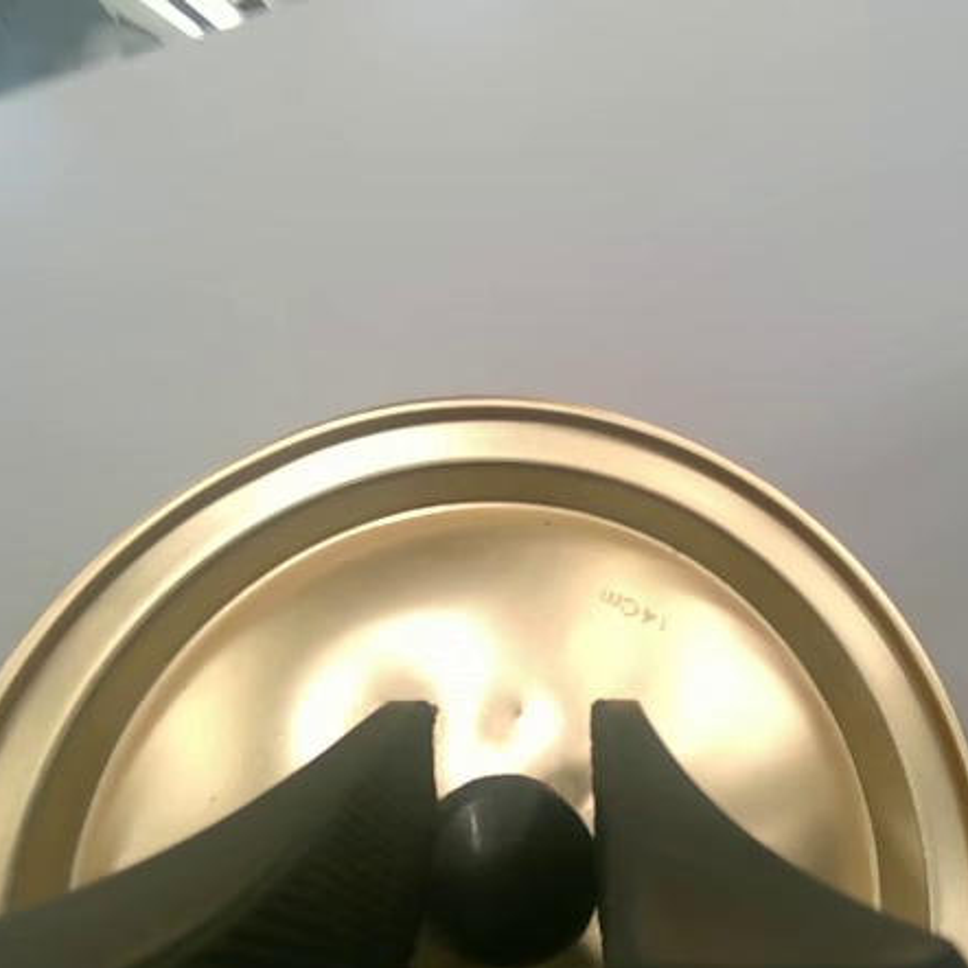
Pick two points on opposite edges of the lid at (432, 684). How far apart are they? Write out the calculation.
Actual size ~ 15.5 cm
Edges: (9, 662), (951, 713)
Size in the image = sqrt((951 - 9)**2 + (713 - 662)**2) = 943 px
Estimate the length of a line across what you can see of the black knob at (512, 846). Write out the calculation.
Actual size ~ 2.4 cm
Edges: (512, 776), (512, 966)
Size in the image = 966 - 776 = 190 px
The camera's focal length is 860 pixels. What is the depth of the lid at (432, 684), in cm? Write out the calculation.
Distance from the camera = focal length * actual size / size in the image = 860 * 15.5 / 943 = 14.1 cm
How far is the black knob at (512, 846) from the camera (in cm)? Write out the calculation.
Distance from the camera = focal length * actual size / size in the image = 860 * 2.4 / 190 = 10.9 cm
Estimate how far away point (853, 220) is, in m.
0.392
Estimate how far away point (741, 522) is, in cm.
15.6
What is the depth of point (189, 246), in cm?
36.3
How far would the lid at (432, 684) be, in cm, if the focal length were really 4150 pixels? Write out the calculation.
Distance from the camera = focal length * actual size / size in the image = 4150 * 15.5 / 943 = 68.2 cm
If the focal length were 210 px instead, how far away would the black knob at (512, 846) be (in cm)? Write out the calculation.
Distance from the camera = focal length * actual size / size in the image = 210 * 2.4 / 190 = 2.7 cm
